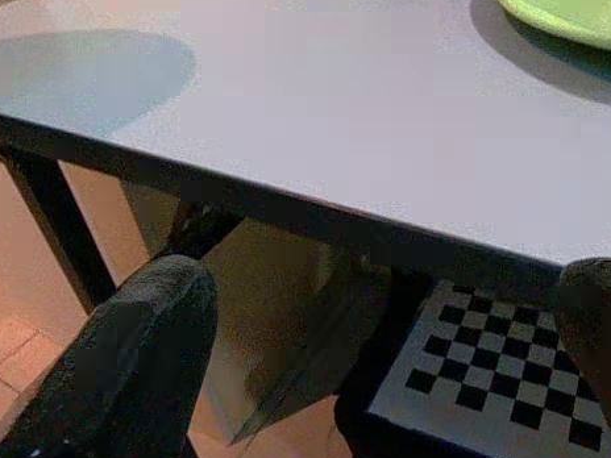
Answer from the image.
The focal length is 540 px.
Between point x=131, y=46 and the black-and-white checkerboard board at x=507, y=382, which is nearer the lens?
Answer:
point x=131, y=46
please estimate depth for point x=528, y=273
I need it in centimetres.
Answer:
13.5 cm
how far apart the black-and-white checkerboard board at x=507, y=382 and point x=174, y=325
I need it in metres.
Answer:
0.593 m
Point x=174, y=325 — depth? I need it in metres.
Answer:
0.078 m
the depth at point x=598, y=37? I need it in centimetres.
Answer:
19.8 cm
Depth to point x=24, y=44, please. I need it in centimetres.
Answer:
32.3 cm
